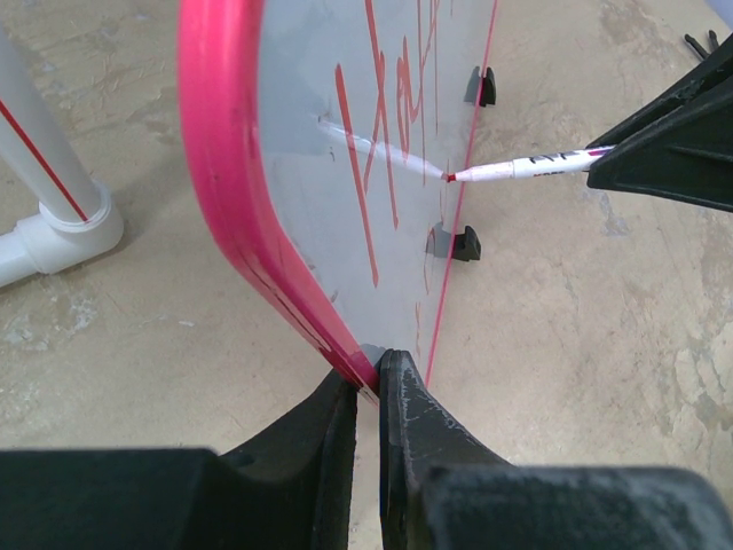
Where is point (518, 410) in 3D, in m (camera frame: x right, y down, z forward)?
(0.108, 0.097, 0.342)

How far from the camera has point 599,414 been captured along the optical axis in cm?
35.5

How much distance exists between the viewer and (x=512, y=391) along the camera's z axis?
34.6 cm

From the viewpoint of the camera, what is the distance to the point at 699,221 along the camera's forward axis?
17.34 inches

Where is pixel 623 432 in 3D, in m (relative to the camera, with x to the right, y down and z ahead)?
(0.194, 0.119, 0.354)

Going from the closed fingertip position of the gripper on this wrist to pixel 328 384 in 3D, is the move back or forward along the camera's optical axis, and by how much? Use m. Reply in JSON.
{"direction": "back", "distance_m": 0.036}

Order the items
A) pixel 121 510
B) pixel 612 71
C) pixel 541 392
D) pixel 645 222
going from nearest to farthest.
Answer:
pixel 121 510 → pixel 541 392 → pixel 645 222 → pixel 612 71

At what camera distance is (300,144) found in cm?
7.0

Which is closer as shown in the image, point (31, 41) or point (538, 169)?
point (538, 169)

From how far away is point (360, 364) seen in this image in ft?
0.37

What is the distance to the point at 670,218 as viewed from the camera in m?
0.43

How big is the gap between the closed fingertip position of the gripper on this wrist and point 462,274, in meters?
0.23

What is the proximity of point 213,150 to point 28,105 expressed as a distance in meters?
0.18

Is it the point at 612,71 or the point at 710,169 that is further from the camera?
the point at 612,71

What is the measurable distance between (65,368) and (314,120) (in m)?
0.28

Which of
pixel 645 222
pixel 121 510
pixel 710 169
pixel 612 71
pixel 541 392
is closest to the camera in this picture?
pixel 121 510

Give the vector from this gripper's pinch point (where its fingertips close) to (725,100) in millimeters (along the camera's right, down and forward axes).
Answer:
(143, -97, 41)

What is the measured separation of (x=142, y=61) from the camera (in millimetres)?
366

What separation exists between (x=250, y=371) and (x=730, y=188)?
27.7 centimetres

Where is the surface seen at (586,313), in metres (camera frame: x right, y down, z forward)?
(0.177, 0.031, 0.380)

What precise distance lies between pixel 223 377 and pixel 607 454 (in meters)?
0.28

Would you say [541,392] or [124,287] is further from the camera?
[541,392]

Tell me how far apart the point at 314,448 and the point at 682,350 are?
417mm

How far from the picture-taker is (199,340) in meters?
0.31

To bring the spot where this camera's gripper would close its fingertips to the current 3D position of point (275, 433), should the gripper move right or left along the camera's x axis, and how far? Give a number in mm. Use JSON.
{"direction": "left", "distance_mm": 19}

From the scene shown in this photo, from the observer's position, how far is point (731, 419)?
379 mm

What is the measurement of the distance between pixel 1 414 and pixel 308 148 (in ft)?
0.96
